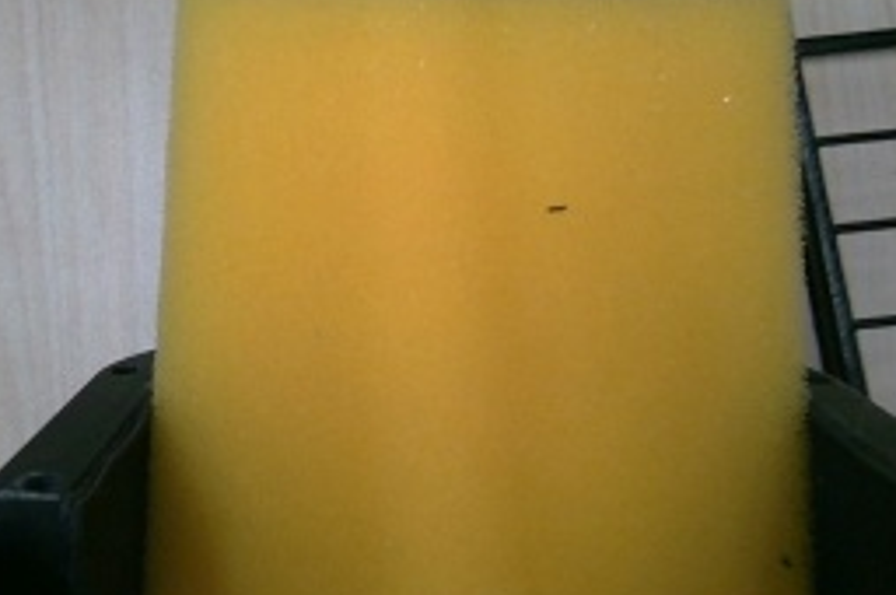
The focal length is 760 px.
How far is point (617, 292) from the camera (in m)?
0.074
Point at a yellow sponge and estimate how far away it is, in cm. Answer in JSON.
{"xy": [477, 540], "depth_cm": 7.3}
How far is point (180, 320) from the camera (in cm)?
7.6
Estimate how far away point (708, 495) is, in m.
0.074
